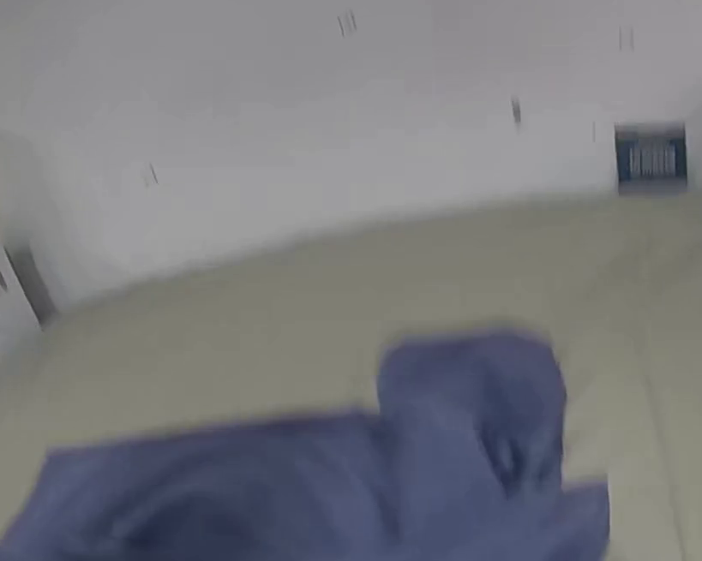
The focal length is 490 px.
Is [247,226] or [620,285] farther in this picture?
[247,226]

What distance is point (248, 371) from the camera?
2.049ft

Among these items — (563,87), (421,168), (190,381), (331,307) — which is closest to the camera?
(190,381)

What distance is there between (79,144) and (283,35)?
2.489 feet

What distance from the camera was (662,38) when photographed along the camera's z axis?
0.910 metres

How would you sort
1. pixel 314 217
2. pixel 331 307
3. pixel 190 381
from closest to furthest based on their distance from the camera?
pixel 190 381 < pixel 331 307 < pixel 314 217

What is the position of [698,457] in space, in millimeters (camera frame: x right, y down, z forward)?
(259, 120, 281)

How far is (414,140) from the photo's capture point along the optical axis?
118.4 cm

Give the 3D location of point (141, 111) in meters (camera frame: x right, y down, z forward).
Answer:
(-0.622, -0.524, 1.355)

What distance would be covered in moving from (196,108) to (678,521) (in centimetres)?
140.2

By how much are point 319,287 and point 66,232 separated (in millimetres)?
1246

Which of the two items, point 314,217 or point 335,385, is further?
point 314,217

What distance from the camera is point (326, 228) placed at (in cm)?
133.3

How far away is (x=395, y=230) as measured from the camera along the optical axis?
1.092m

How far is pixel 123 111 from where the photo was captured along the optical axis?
136.7cm

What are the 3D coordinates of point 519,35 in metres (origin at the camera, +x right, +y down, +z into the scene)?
(0.343, -0.588, 1.019)

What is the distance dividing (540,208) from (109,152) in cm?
126.0

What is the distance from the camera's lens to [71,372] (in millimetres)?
906

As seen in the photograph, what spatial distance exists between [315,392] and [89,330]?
0.893m

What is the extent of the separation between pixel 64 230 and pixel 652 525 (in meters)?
1.869

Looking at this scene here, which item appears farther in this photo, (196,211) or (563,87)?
(196,211)

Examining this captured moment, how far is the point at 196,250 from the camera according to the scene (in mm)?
1478

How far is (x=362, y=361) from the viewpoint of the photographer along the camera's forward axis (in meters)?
0.558
